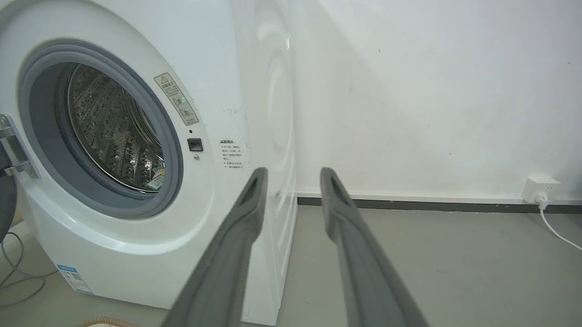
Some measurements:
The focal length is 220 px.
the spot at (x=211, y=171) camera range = 377 millimeters
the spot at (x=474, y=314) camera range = 535 millimeters
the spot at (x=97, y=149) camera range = 625 millimeters
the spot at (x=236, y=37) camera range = 271 millimeters
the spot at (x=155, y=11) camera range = 268 millimeters
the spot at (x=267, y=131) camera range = 426 millimeters
